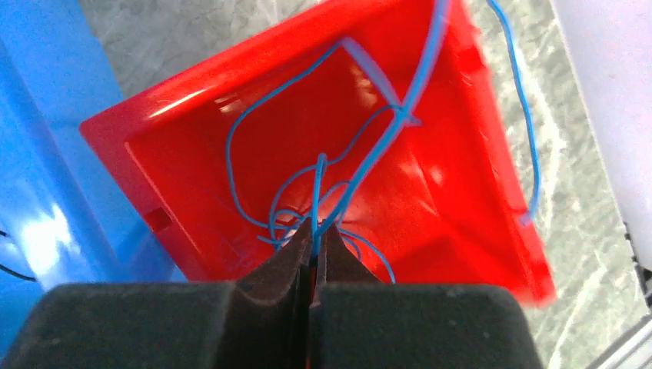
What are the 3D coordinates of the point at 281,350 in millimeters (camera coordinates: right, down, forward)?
(-8, 28, 56)

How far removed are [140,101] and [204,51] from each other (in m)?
0.080

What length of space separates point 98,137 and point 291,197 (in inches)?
4.13

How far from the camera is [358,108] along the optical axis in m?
0.187

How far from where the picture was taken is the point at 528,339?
3.0cm

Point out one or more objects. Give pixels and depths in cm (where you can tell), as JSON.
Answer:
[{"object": "thin blue wire", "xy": [396, 127]}, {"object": "red bin", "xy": [462, 216], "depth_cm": 18.1}]

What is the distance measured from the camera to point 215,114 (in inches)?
6.64

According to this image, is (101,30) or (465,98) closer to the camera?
(465,98)

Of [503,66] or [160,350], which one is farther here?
[503,66]

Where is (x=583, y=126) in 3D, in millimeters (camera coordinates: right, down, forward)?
(188, -42, 247)

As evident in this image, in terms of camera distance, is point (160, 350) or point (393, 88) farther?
point (393, 88)

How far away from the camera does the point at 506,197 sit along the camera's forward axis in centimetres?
13.4

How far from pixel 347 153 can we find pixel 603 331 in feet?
0.999

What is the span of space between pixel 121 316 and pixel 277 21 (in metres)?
0.172

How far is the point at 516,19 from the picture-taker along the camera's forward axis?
21.3 cm

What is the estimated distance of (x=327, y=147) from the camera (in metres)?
0.188

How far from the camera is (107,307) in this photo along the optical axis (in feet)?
0.104

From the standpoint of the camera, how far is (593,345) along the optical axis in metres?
0.301
